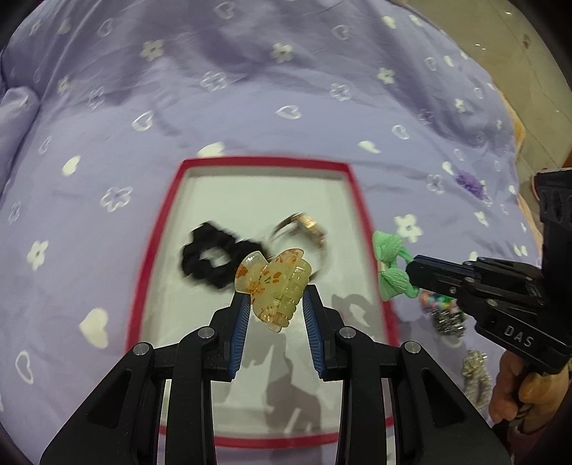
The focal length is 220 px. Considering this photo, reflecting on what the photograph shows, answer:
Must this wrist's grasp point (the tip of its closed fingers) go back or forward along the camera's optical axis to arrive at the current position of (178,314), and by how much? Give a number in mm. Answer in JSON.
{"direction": "forward", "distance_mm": 41}

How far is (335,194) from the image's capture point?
0.874ft

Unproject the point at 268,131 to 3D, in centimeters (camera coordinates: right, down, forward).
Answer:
(-1.1, -15.3, 30.2)

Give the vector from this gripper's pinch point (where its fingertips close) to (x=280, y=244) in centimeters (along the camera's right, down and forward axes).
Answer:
(0.5, -2.6, 9.1)

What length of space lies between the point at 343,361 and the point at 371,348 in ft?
0.038

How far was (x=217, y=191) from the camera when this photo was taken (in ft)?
0.834

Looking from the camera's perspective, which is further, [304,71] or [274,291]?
[304,71]

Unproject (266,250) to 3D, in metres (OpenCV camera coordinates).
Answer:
(-0.009, 0.014, 0.204)

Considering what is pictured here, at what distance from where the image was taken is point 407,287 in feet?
0.425

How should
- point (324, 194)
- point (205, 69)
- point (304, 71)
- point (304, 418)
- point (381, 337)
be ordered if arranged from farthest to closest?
point (304, 71) > point (205, 69) > point (324, 194) > point (381, 337) > point (304, 418)

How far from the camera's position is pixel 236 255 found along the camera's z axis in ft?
0.630

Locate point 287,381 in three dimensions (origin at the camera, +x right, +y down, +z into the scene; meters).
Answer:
(0.009, 0.116, 0.148)

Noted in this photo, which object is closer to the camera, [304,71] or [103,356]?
[103,356]

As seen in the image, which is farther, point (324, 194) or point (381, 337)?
point (324, 194)

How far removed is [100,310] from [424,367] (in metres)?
0.238

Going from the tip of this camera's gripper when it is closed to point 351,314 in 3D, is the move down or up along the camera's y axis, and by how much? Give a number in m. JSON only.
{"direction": "down", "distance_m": 0.037}

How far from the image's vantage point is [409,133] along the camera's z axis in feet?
1.239

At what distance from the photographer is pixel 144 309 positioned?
158mm

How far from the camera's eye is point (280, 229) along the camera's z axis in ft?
0.708

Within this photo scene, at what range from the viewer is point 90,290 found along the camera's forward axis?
0.513 feet

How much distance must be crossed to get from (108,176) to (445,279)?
0.373 m

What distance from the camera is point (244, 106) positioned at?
0.312 m

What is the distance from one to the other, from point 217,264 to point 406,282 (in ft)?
0.507

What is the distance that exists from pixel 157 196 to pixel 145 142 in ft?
0.364

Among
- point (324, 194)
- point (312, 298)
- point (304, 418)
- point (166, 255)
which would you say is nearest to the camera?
point (312, 298)

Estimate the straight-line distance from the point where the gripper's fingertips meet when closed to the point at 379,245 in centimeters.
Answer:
7.5

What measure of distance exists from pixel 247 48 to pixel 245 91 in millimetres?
90
